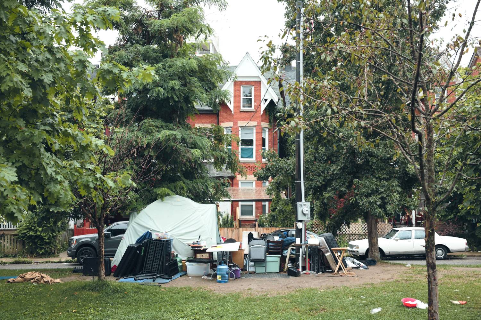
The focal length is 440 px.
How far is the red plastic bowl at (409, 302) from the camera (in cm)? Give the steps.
Endpoints: (401, 300), (416, 300)
Real size: about 31.8 cm
Size in the image = 416 - 401 = 15 px
Depth = focal length * real size / size in the image = 440 * 31.8 / 15 = 932.8 cm
